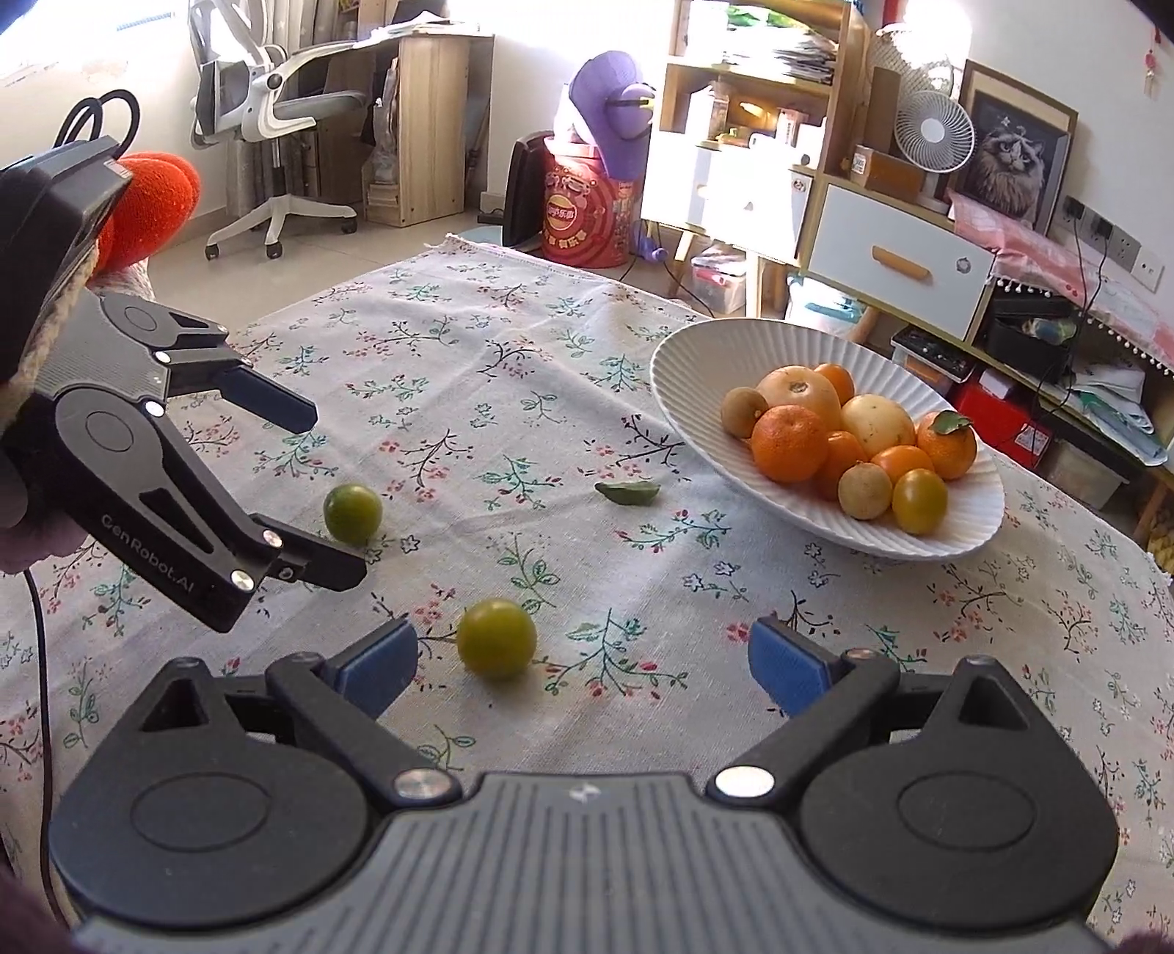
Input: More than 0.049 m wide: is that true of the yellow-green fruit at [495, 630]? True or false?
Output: False
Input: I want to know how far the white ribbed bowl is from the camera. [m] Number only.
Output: 0.308
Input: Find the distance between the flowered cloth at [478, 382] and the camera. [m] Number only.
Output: 0.335
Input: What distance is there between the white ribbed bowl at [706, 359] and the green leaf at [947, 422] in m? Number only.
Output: 0.144
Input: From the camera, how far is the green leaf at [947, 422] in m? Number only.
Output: 0.241
